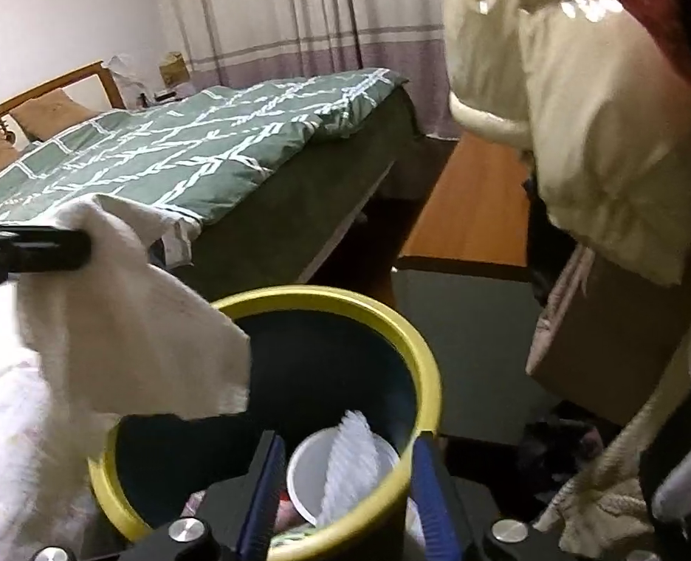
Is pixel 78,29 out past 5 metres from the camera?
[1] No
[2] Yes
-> [1]
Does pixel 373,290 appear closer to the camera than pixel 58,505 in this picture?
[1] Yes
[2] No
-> [2]
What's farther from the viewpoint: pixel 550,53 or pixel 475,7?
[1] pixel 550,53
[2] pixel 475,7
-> [2]
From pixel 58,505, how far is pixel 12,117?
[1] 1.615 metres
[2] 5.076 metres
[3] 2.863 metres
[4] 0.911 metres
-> [3]
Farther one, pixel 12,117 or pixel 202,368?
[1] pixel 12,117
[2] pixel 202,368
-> [1]
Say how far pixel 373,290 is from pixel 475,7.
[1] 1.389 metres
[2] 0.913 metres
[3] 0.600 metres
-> [1]
